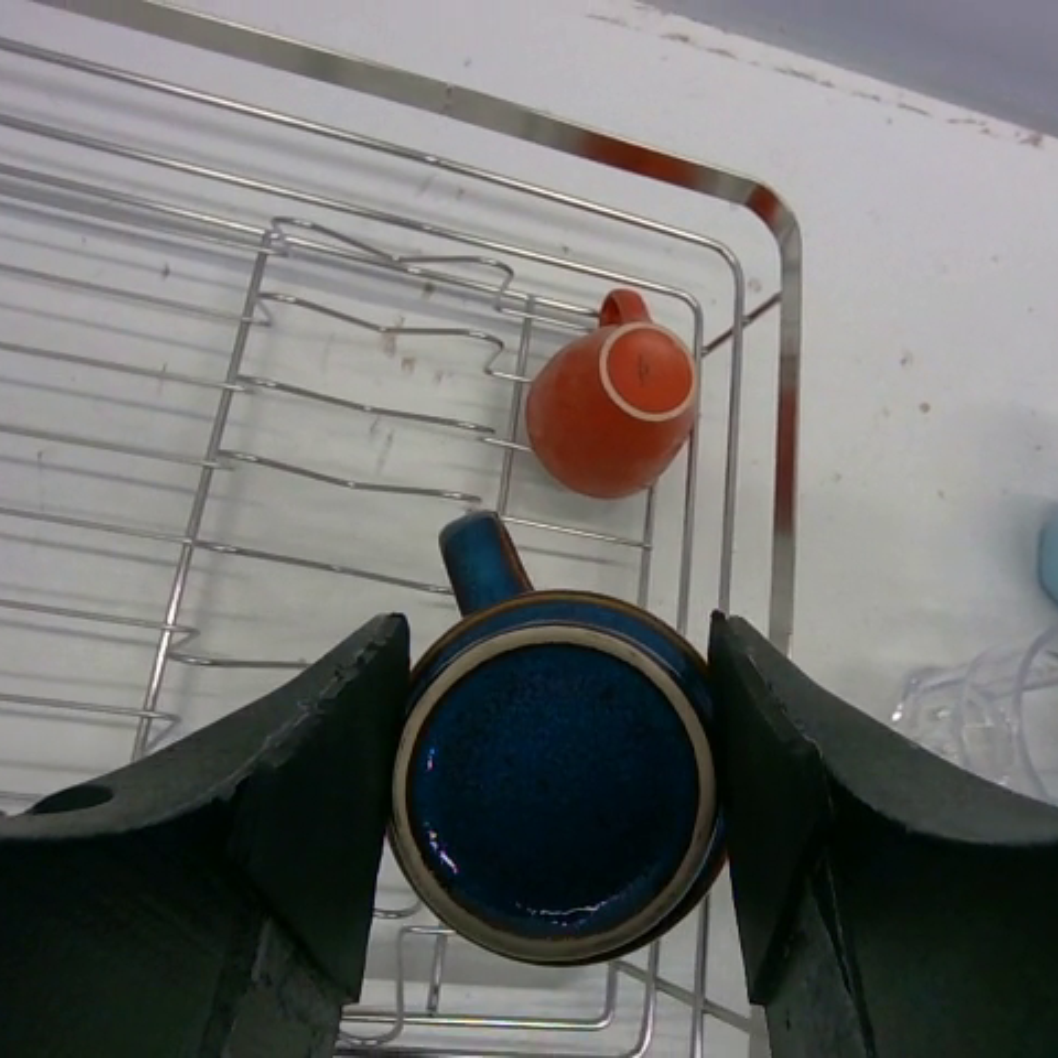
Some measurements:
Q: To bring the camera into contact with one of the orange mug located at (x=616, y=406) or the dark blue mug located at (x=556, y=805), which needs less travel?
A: the dark blue mug
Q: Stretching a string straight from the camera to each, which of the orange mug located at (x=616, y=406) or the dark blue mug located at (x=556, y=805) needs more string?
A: the orange mug
